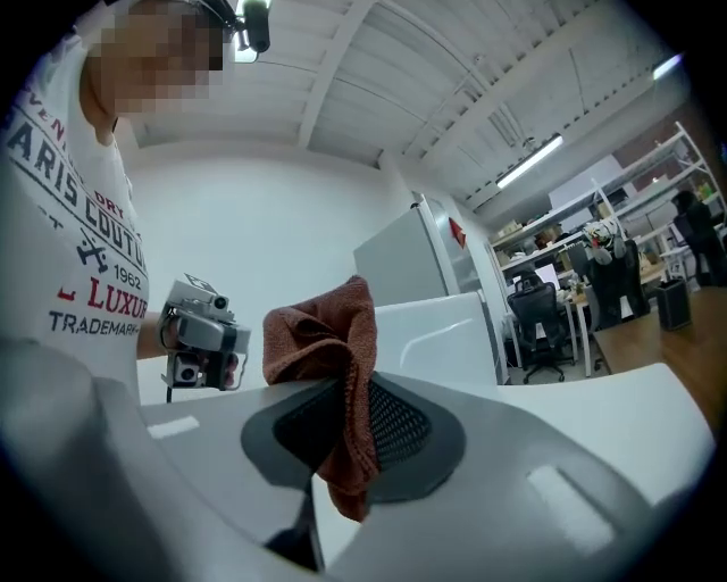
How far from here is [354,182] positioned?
1.553 meters

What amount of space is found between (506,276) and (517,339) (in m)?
1.190

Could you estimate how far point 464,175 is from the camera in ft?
7.301

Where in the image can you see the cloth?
(323, 335)

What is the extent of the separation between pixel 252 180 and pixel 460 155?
8.407ft

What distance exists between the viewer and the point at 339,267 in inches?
46.27

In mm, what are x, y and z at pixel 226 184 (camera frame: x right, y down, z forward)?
(-1001, -767, 965)

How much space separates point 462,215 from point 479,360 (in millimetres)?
2999

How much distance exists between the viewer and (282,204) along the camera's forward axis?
1129mm

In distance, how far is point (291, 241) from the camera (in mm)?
1079

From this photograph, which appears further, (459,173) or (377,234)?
(459,173)

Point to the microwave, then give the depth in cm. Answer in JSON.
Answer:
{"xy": [442, 335], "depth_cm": 20.4}

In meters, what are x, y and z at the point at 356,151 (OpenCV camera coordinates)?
(-0.063, -1.611, 1.721)

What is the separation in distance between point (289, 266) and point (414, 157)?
2131 mm

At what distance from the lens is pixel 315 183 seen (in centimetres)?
132.7

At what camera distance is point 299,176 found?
4.182 feet

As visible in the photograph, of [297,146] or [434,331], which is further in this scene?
[297,146]

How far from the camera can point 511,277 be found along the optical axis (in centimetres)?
234.5

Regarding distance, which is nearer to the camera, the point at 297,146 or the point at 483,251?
the point at 297,146
